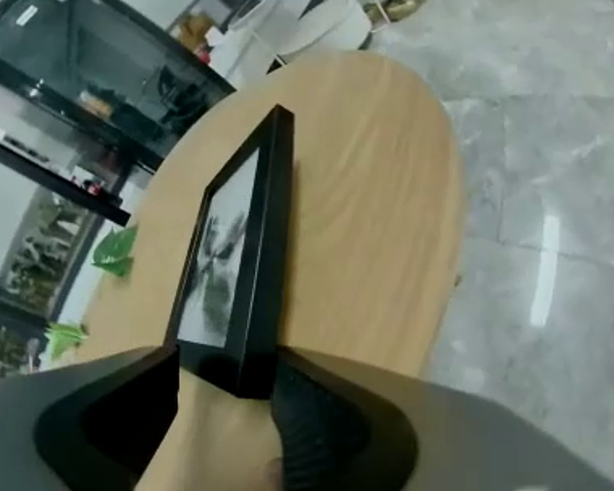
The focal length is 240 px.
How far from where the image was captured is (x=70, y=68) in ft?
1.06

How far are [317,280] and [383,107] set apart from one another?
0.385 ft

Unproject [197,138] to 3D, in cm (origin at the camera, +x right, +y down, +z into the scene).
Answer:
(-16.8, -17.7, 34.4)

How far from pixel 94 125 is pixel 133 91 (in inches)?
5.84

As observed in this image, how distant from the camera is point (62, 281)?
35.59 inches

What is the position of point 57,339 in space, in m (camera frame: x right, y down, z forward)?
(-0.430, 0.186, 0.273)

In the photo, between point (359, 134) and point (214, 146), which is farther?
point (214, 146)

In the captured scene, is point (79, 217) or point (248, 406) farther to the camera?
point (79, 217)

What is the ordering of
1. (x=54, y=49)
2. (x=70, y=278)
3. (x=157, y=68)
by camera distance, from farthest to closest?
(x=70, y=278) > (x=157, y=68) > (x=54, y=49)

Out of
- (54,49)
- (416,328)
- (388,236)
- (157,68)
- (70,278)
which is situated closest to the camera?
(416,328)

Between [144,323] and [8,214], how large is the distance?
1195mm

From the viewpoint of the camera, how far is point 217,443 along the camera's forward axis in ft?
0.36

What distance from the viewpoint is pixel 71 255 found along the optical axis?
92.6cm

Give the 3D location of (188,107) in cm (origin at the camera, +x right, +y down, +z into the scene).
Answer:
(-32.9, -41.6, 59.5)

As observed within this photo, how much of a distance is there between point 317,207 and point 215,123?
27.0 centimetres

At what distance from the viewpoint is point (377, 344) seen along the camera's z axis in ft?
0.33

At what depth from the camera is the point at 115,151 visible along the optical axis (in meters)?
0.47

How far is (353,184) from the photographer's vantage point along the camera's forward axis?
0.464 feet

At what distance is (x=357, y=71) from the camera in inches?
7.05

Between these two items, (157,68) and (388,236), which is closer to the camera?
(388,236)

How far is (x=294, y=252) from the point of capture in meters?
0.14

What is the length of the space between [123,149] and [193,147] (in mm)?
328

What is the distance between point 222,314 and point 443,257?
10.1cm
